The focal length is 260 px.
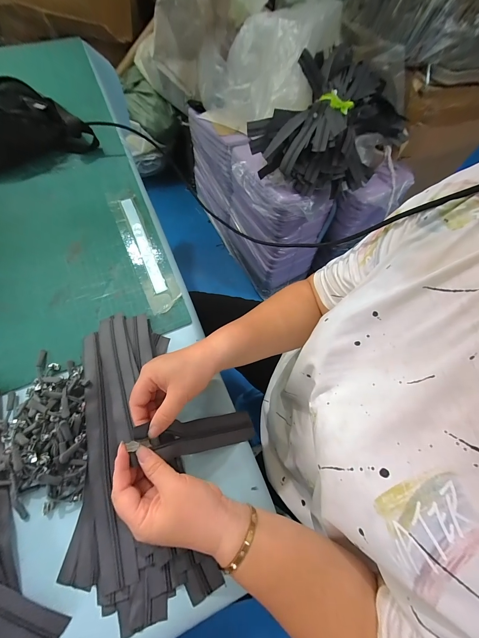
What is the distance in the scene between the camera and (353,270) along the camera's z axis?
0.308 meters

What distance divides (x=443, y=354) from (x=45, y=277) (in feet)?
1.749

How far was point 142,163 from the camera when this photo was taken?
53.66 inches

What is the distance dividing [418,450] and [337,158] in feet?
2.689

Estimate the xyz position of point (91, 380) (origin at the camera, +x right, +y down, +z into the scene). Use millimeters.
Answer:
(-199, 83, 347)

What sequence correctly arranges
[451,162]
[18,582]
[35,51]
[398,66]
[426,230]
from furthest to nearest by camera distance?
[451,162]
[398,66]
[35,51]
[18,582]
[426,230]

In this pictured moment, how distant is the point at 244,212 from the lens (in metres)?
1.032

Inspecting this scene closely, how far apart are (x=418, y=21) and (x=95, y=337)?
1232 millimetres

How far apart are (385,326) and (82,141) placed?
0.649 m

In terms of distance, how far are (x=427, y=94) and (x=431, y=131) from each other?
14.5 centimetres

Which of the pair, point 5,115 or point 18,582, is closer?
point 18,582

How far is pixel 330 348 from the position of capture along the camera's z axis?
0.276m

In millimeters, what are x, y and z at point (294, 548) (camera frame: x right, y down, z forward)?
(56, 236, 265)

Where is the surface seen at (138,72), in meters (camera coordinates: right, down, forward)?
(-0.475, -1.163, 1.214)

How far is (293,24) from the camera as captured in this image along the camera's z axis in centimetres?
70.2

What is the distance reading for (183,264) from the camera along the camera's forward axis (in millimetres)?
1282

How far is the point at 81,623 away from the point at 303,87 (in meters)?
1.208

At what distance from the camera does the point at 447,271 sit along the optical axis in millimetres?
206

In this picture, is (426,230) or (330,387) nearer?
(426,230)

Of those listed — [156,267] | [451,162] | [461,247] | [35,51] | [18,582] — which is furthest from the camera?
[451,162]

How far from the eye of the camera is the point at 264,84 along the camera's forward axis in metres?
0.762

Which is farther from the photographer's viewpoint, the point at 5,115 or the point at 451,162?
the point at 451,162

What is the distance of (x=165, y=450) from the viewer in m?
0.291
